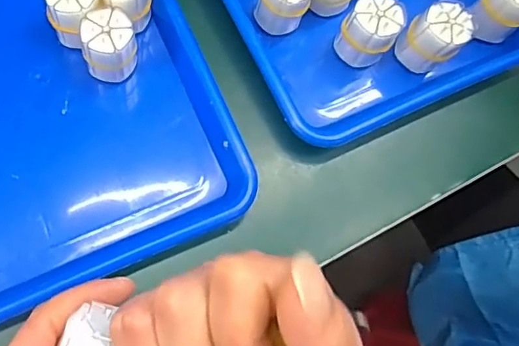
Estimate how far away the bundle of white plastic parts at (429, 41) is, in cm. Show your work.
Endpoints: (403, 66), (464, 7)
Physical span: about 6.7 cm
Span in pixels = sqrt((464 - 403)^2 + (66 - 7)^2) = 85 px
Focal length: about 520 px
Distance from the camera = focal length * physical span / span in pixels = 520 * 6.7 / 85 = 41.0 cm
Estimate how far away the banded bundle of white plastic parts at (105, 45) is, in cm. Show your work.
Endpoints: (108, 6), (108, 83)
Physical span: about 5.8 cm
Span in pixels = 83 - 6 = 77 px
Distance from the camera = focal length * physical span / span in pixels = 520 * 5.8 / 77 = 39.2 cm
